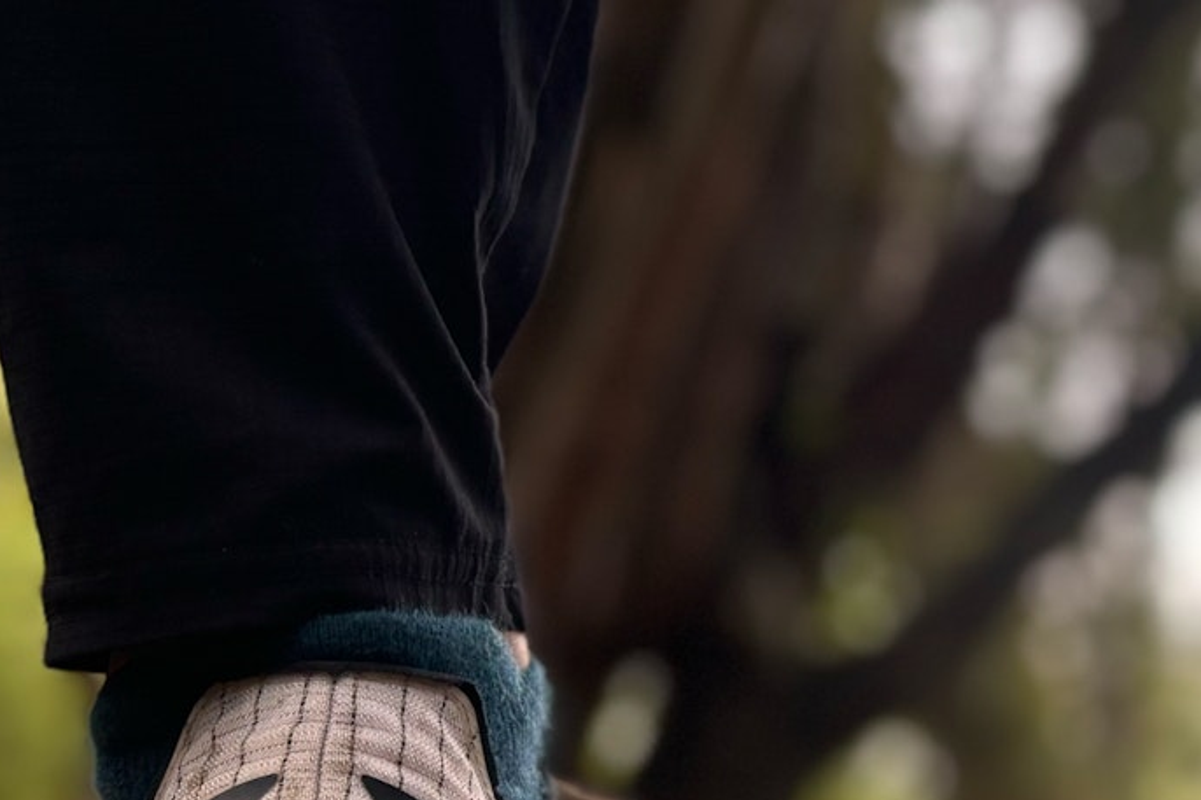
Give the depth of the teal sock located at <326, 641> relative to the camera.
Options: 1124 mm | 768 mm | 1643 mm | 525 mm
-> 525 mm
